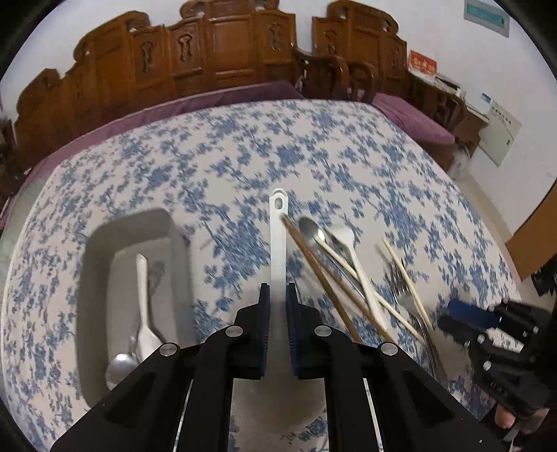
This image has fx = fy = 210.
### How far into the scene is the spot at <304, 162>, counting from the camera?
34.2 centimetres, roughly.

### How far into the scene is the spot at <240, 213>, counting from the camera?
27.5 centimetres, roughly.

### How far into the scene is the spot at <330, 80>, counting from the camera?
62.1 centimetres, roughly.

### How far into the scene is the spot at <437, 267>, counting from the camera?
23.4 centimetres, roughly.

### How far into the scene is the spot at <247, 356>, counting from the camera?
7.0 centimetres, roughly.

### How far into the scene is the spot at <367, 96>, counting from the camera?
61.6 centimetres, roughly.

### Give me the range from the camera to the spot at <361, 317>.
Somewhere near 20.1 centimetres.

